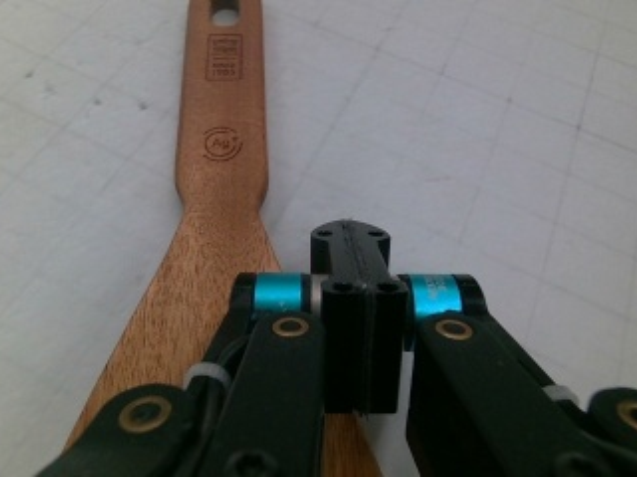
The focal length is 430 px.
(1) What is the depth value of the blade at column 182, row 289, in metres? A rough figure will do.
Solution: I'd estimate 0.09 metres.
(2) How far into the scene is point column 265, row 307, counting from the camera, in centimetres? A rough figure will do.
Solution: 8 centimetres from the camera.
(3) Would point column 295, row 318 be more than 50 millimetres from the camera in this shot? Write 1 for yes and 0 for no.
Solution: 1
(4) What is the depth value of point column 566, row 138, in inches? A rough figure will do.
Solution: That's 6 inches.
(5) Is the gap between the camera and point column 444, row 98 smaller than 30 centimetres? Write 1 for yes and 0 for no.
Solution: 1
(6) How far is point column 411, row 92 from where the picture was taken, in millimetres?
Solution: Roughly 145 millimetres.
